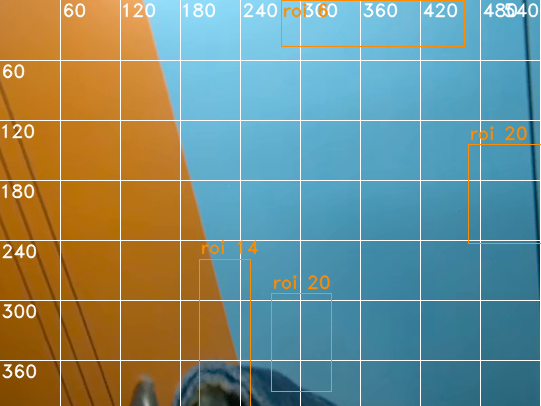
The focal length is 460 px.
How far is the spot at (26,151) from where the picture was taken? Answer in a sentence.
From the lens, the spot at (26,151) is about 51.2 cm away.
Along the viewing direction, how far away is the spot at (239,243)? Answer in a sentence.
In camera coordinates, the spot at (239,243) has a depth of 53.4 cm.
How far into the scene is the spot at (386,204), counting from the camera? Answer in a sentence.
The spot at (386,204) has a depth from the camera of 49.7 cm.
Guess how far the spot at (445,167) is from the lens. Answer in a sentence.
The camera is separated from the spot at (445,167) by 47.5 cm.
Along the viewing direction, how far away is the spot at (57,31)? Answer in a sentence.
The z-distance from the camera to the spot at (57,31) is 44.6 cm.
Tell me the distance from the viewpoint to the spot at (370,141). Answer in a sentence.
Relative to the camera, the spot at (370,141) sits at a depth of 47.1 cm.
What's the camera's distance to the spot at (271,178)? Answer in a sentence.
The estimated depth of the spot at (271,178) from the camera is 49.7 cm.
